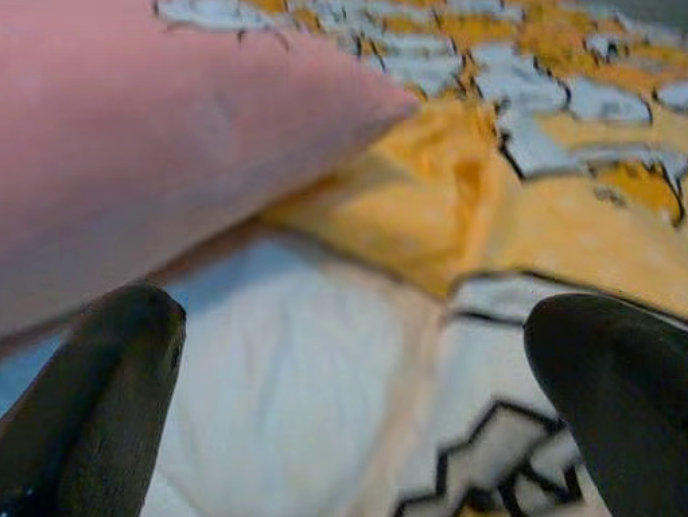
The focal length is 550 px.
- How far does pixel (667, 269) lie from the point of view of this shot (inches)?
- Looks like 11.4 inches.
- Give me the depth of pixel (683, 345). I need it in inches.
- Depth: 3.0 inches.
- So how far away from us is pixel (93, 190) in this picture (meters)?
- Approximately 0.246 meters.
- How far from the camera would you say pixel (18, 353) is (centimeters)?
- About 27.6 centimeters.
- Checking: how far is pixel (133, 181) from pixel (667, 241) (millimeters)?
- roughly 285 millimeters
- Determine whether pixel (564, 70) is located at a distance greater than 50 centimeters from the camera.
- yes
